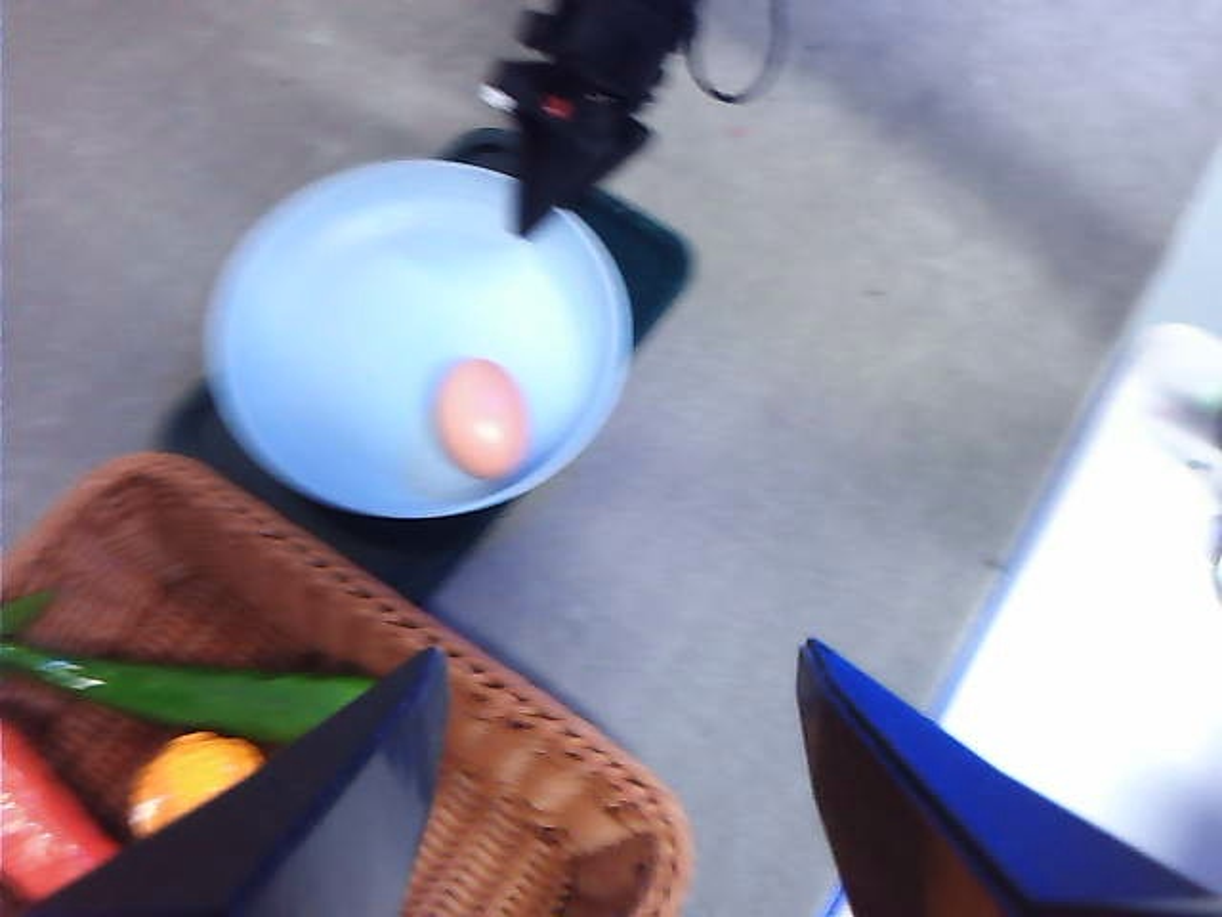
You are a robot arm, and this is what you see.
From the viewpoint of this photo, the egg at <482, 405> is 42.3 centimetres away.
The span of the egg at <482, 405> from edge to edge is 4.5 centimetres.
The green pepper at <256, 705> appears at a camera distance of 35.8 centimetres.
